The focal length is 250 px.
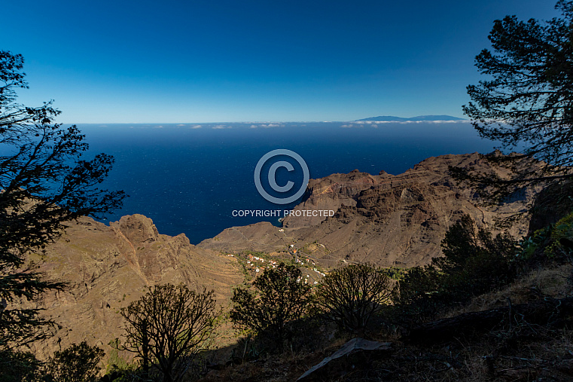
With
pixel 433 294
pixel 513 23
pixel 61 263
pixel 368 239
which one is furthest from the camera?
pixel 368 239

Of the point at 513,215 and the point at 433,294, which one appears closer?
the point at 513,215

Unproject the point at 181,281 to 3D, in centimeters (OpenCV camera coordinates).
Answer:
(-1628, 1390, 3865)

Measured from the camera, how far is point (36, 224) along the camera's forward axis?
5.93 meters

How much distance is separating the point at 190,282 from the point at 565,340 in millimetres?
44045

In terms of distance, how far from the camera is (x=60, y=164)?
20.2 feet

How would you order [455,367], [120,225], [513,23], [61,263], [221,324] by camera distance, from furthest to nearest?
[120,225], [221,324], [61,263], [513,23], [455,367]

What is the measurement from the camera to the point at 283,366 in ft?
25.2

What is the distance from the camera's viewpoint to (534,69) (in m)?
8.00

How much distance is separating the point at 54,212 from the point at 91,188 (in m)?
0.92

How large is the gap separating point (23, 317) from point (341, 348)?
757 cm

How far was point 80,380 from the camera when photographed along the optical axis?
16.2m

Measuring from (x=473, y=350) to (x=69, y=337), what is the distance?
3515 centimetres

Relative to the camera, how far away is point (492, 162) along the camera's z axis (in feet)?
30.8

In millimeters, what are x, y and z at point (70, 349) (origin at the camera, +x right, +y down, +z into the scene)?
(-14302, 10450, 16539)

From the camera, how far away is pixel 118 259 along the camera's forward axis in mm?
33747

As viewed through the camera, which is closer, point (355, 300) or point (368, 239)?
point (355, 300)

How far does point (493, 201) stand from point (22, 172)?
46.1ft

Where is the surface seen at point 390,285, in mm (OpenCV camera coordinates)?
(15382, 13998, 37478)

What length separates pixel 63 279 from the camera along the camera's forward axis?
2614cm

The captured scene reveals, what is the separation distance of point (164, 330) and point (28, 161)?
312 inches

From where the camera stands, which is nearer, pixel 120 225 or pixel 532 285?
pixel 532 285

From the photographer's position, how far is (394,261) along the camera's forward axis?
65.7m
